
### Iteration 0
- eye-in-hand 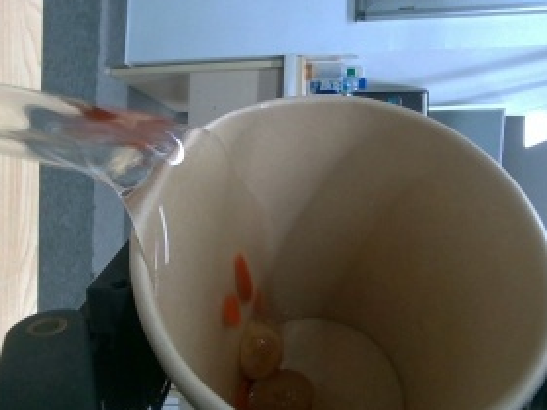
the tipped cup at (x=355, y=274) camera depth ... 13.4 cm
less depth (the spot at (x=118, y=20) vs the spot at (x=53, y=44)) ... the spot at (x=53, y=44)
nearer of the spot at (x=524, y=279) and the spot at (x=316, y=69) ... the spot at (x=524, y=279)
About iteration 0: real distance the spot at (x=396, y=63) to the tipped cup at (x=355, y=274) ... 150.9 cm
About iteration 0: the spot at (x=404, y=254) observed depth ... 11.2 cm

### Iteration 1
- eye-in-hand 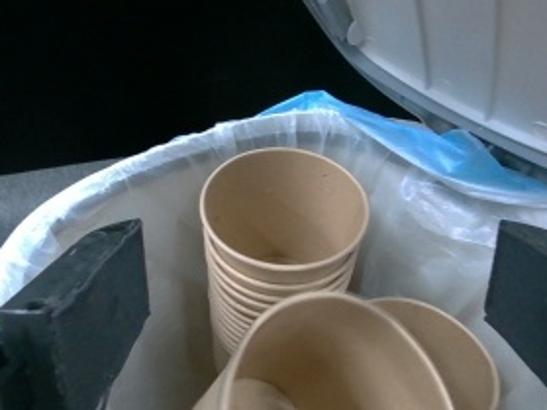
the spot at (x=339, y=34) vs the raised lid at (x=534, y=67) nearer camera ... the raised lid at (x=534, y=67)
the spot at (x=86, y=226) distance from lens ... 17.8 cm

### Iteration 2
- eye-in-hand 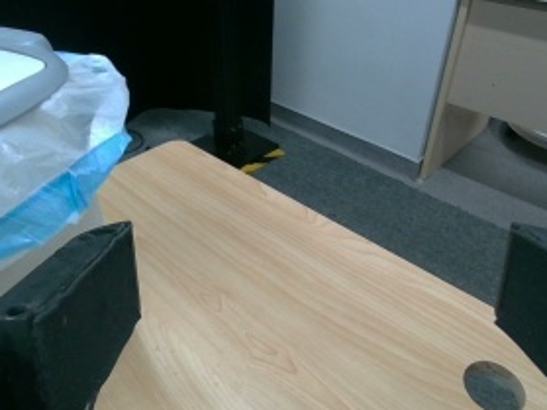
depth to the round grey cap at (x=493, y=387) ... 35.9 cm
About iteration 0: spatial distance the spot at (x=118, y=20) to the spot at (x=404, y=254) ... 173.1 cm
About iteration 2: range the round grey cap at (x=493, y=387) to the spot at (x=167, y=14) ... 170.0 cm
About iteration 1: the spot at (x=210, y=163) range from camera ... 21.3 cm
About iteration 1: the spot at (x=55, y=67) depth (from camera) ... 71.7 cm
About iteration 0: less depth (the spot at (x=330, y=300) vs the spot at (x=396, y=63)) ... the spot at (x=330, y=300)
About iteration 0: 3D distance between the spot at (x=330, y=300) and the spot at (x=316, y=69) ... 146.0 cm
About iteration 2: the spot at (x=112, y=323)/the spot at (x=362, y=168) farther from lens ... the spot at (x=362, y=168)
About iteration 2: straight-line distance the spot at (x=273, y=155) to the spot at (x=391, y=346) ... 144.3 cm
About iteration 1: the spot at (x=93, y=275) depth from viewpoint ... 7.2 cm
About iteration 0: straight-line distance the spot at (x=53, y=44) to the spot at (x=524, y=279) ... 152.0 cm
